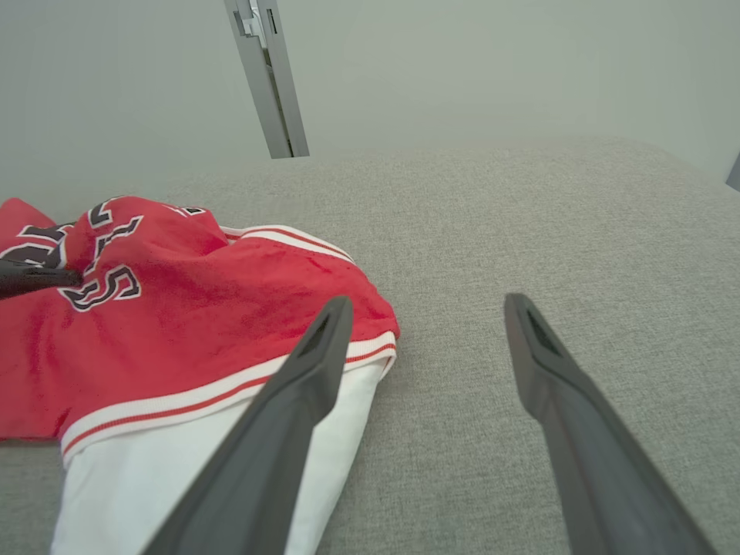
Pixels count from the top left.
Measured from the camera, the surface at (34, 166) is 80.5 centimetres away.
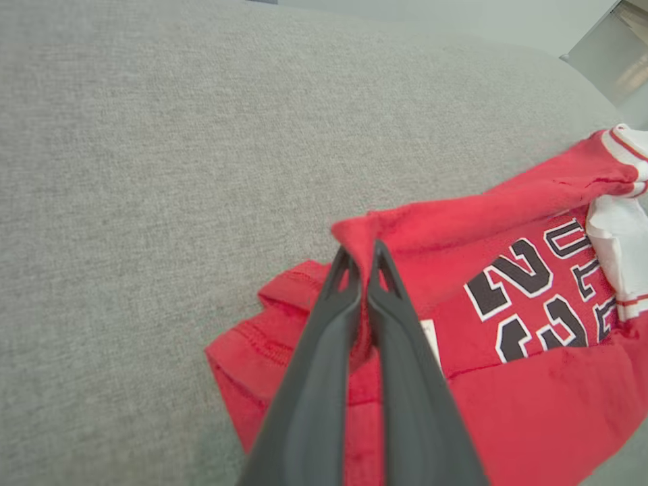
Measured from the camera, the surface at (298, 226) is 17.9 centimetres away.
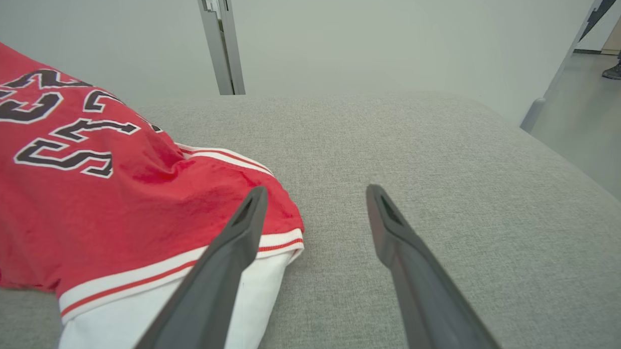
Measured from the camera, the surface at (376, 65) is 70.5 centimetres away.
